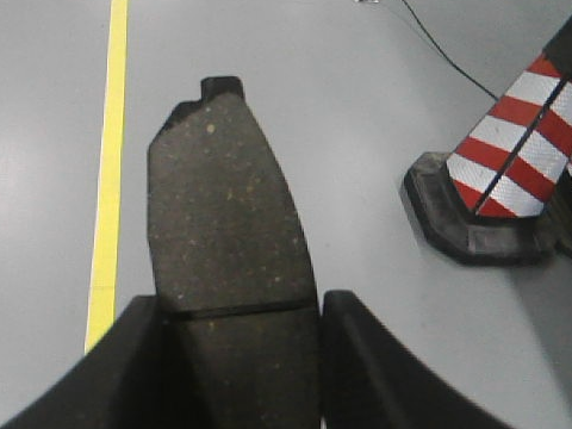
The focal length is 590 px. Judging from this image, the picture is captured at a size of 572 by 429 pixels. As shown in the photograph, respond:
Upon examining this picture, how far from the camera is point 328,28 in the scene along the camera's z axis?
213.0 cm

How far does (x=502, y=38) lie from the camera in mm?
2335

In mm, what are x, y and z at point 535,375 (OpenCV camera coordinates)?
(547, 354, 1367)

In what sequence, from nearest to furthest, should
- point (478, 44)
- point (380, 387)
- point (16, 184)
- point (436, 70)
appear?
point (380, 387)
point (16, 184)
point (436, 70)
point (478, 44)

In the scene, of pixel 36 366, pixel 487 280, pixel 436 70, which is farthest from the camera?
pixel 436 70

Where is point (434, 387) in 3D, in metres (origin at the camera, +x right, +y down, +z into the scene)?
(0.023, 0.027, 0.097)

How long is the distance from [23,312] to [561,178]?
1454 millimetres

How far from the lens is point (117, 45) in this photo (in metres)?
1.804

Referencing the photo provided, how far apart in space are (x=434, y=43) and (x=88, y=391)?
229.5cm

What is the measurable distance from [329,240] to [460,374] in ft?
1.371

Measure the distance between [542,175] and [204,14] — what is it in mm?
1221

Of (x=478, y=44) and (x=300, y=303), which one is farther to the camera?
(x=478, y=44)

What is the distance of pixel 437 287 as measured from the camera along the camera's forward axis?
4.803ft

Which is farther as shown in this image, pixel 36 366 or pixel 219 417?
pixel 36 366

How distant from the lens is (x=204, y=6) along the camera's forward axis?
205.3cm

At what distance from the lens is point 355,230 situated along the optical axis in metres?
1.525

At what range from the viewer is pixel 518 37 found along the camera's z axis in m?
2.367

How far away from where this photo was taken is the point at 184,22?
1.965m

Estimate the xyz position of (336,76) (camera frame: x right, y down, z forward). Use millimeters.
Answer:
(168, -458, 1948)

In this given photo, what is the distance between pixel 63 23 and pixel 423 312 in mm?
1394

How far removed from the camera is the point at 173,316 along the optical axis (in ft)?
0.409

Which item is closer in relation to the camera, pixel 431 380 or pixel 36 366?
pixel 431 380

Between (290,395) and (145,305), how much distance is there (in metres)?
0.035
